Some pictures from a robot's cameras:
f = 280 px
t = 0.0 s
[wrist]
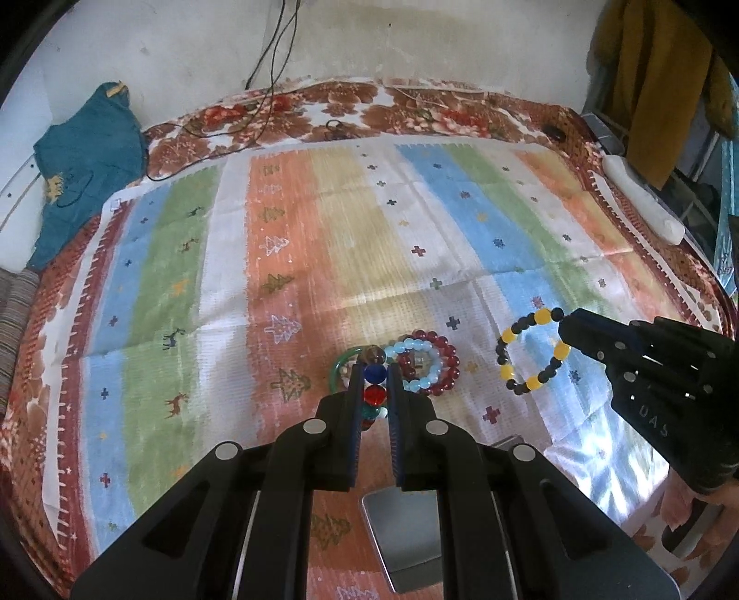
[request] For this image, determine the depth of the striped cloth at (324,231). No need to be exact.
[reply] Its depth is about 393 mm.
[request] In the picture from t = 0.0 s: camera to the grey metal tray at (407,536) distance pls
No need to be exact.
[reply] 155 mm or so.
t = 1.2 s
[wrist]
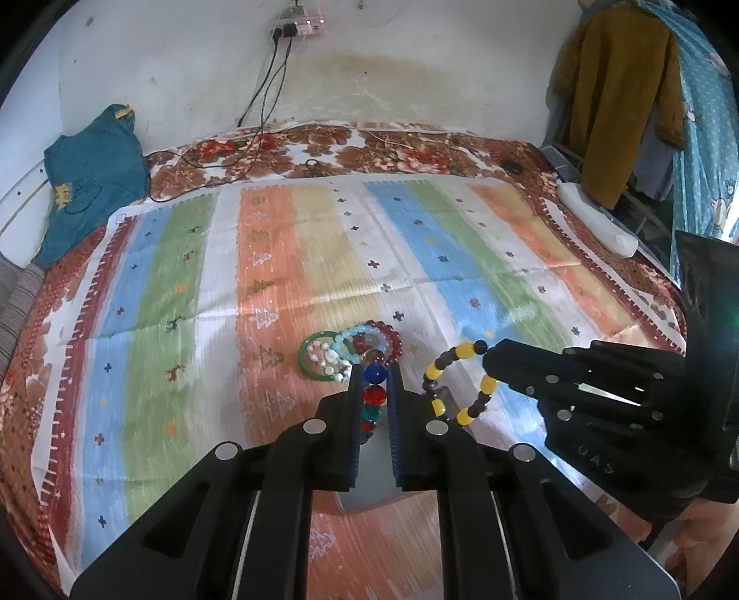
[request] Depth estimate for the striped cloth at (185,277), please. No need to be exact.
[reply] 407 mm or so.
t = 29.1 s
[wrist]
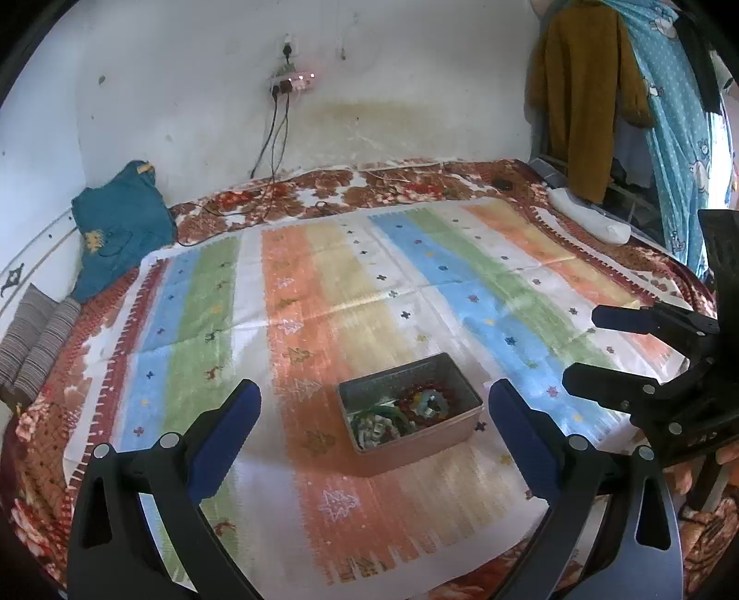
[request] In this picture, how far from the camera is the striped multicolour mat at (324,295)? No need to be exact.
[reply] It's about 526 mm away.
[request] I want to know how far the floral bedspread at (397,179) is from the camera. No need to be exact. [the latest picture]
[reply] Roughly 1002 mm.
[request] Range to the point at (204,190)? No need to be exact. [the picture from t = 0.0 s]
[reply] That's 436 mm.
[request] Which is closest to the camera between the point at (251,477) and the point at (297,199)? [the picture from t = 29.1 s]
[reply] Looks like the point at (251,477).
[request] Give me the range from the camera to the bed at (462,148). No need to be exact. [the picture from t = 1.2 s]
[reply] About 917 mm from the camera.
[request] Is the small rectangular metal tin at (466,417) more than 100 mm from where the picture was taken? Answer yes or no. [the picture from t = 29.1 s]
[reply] yes
